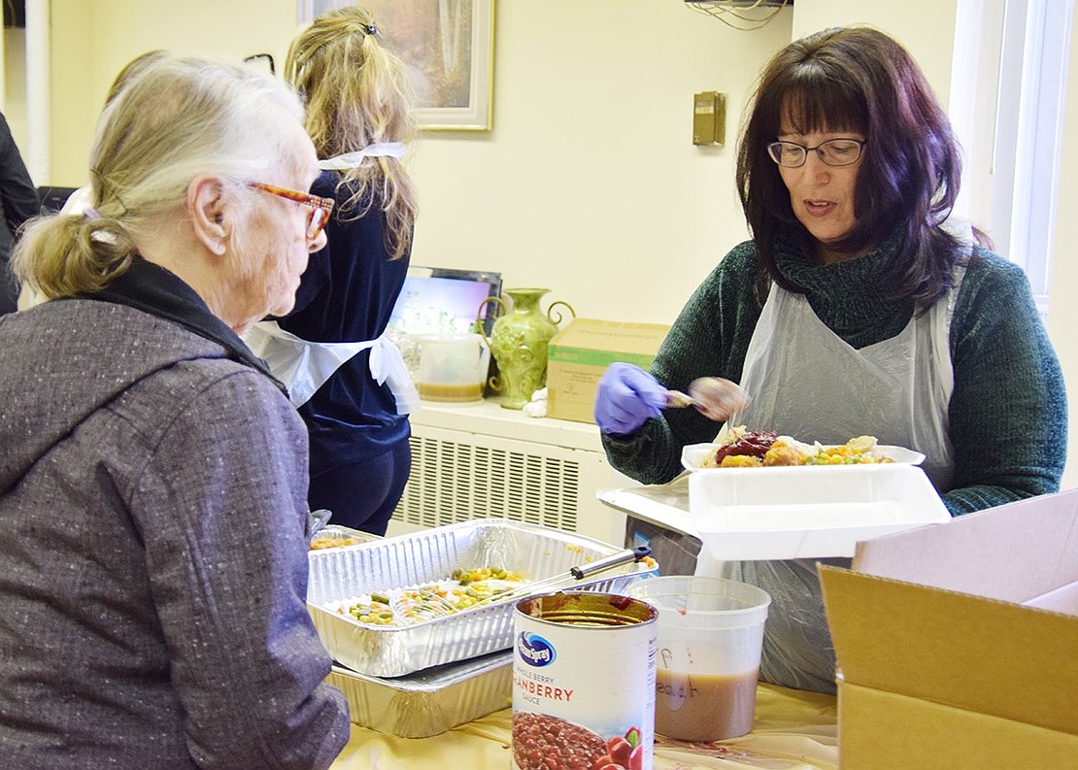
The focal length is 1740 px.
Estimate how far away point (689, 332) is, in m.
2.301
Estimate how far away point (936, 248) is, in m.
2.100
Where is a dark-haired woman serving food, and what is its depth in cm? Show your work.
Location: (854, 318)
Opposite edges: (832, 690), (864, 27)
Size in the image = sqrt((864 - 832)^2 + (690 - 27)^2) = 664 px
Real size: about 80.3 cm
Distance from the camera = focal length * real size / size in the image = 1740 * 80.3 / 664 = 210.4 cm
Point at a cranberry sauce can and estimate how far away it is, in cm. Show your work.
Location: (584, 682)
Opposite edges: (584, 768), (586, 591)
Size in the image = sqrt((586 - 584)^2 + (768 - 591)^2) = 177 px
Real size: about 15.9 cm
Distance from the camera = focal length * real size / size in the image = 1740 * 15.9 / 177 = 156.3 cm
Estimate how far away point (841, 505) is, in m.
1.839
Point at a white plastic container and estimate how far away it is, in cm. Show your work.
Location: (807, 508)
Opposite edges: (693, 517), (939, 499)
Size in the image = sqrt((939 - 693)^2 + (517 - 499)^2) = 247 px
Real size: about 25.6 cm
Distance from the camera = focal length * real size / size in the image = 1740 * 25.6 / 247 = 180.3 cm
